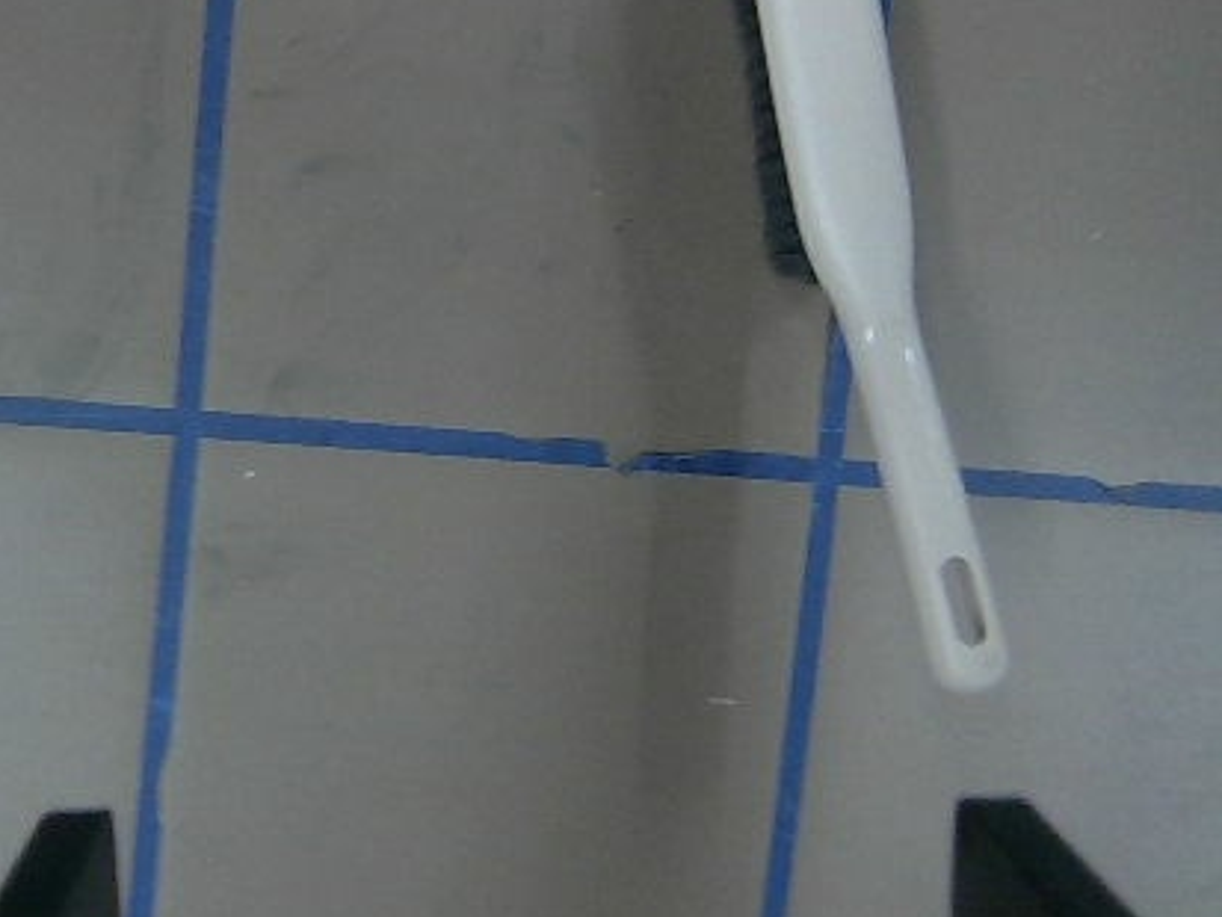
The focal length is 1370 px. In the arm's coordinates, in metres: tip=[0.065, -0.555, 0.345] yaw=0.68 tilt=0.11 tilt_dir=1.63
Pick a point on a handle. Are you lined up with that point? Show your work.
Handle: at (924, 483)
Where the gripper would land: (403, 493)
Error right in the picture: about 0.171 m
Error up in the picture: about 0.007 m
Picture right, in the arm's axes = (cos(yaw), sin(yaw)) = (cos(0.68), sin(0.68)) = (0.778, 0.629)
Picture up, in the arm's axes = (-sin(yaw), cos(yaw)) = (-0.629, 0.778)
Move = error right * picture right + error up * picture up = 0.171 * (0.778, 0.629) + 0.007 * (-0.629, 0.778) = (0.129, 0.113) m
Target = tip + move = (0.065, -0.555) + (0.129, 0.113) = (0.194, -0.442) m
Length of the move = sqrt(0.129^2 + 0.113^2) = 0.171 m
Lined up (within 0.02 m)? 0.171 >= 0.02, so no
